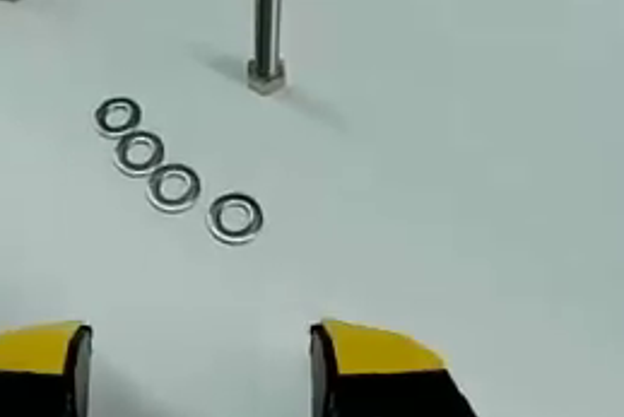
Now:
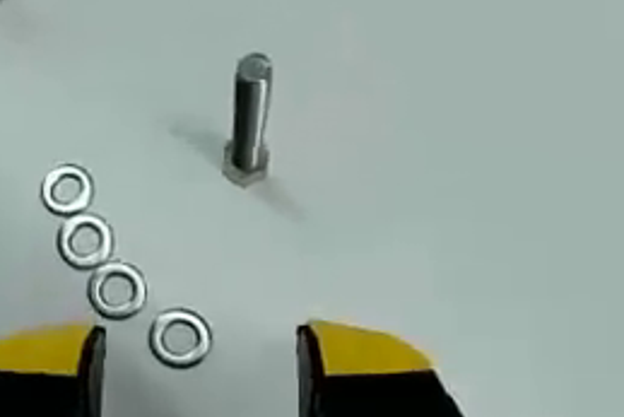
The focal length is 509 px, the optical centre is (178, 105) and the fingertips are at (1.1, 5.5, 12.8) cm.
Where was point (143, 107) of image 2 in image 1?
[172, 48]
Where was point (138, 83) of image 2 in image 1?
[165, 33]
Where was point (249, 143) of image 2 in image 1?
[268, 45]
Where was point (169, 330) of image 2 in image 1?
[224, 213]
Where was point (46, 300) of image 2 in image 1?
[110, 210]
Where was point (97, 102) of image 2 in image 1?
[133, 51]
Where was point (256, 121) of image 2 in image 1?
[272, 20]
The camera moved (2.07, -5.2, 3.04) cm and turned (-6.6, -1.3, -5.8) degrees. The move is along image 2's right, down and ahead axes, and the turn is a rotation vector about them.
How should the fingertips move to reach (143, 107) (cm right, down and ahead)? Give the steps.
In image 1: (172, 48)
Lens distortion: small
Corrected for the turn = (172, 48) rotated by (6.6, 1.3, 5.8) degrees = (192, -12)
Disparity in y = -12 - 107 = -119 px
Pixels from centre = -12 - 105 = -117 px
Depth = (focal length * move down - pixels from centre * move ahead) / disparity = (509 * (-5.2) - (-117) * 3.04) / (-119) = (-2646.8 - (-355.68)) / (-119) = -2291.12 / (-119) = 19.3 cm
Right of the camera = (x - centre x) * depth / focal length = (143 - 178) * 19.3 / 509 = -1.3 cm
Down from the camera = (y - centre y) * depth / focal length = (107 - 105) * 19.3 / 509 = 0.1 cm
Offset = (right, down, depth) - fingertips = (-1.3, 0.1, 19.3) - (1.1, 5.5, 12.8) = (-2.4, -5.4, 6.5) cm
Would the fingertips close on that exact spot? no
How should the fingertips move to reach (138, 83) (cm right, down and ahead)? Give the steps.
In image 1: (165, 33)
Lens distortion: small
Corrected for the turn = (165, 33) rotated by (6.6, 1.3, 5.8) degrees = (187, -28)
Disparity in y = -28 - 83 = -111 px
Pixels from centre = -28 - 105 = -133 px
Depth = (focal length * move down - pixels from centre * move ahead) / disparity = (509 * (-5.2) - (-133) * 3.04) / (-111) = (-2646.8 - (-404.32)) / (-111) = -2242.48 / (-111) = 20.2 cm
Right of the camera = (x - centre x) * depth / focal length = (138 - 178) * 20.2 / 509 = -1.6 cm
Down from the camera = (y - centre y) * depth / focal length = (83 - 105) * 20.2 / 509 = -0.9 cm
Offset = (right, down, depth) - fingertips = (-1.6, -0.9, 20.2) - (1.1, 5.5, 12.8) = (-2.7, -6.4, 7.4) cm
Would the fingertips close on that exact spot? no
